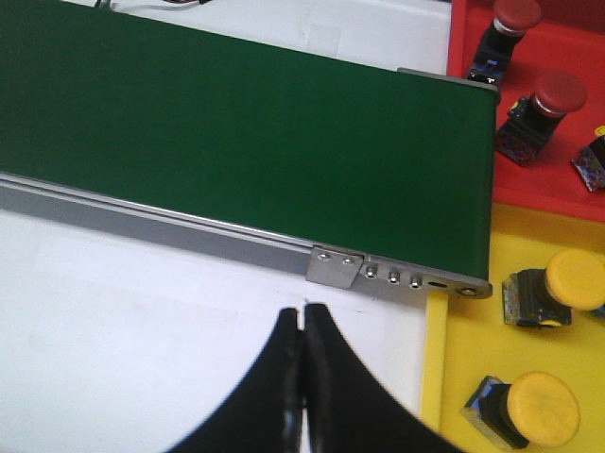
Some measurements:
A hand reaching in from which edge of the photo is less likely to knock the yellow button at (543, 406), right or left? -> Left
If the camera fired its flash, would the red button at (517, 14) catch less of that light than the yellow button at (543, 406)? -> Yes
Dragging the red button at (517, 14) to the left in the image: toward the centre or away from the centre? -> Toward the centre
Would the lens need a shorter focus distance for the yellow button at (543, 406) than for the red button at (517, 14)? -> Yes
